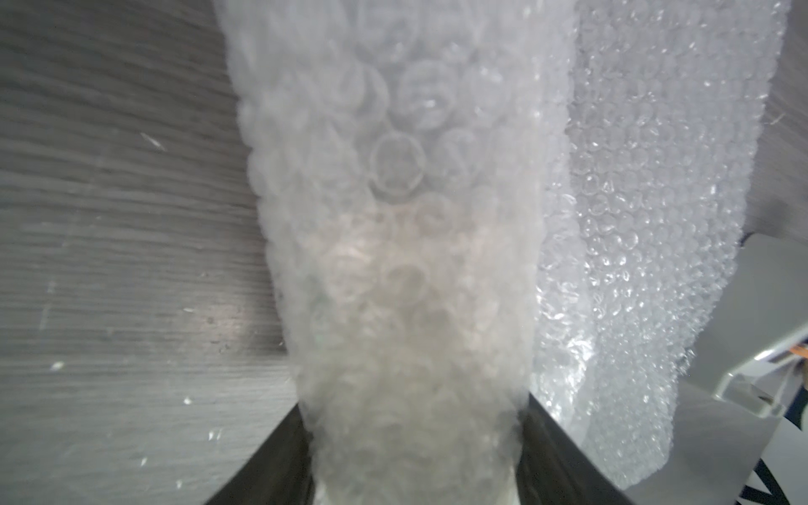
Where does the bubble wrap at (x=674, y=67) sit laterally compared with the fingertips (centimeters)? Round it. right by 11 centimeters
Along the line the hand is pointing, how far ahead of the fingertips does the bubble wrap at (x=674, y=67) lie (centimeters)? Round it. 7 centimeters
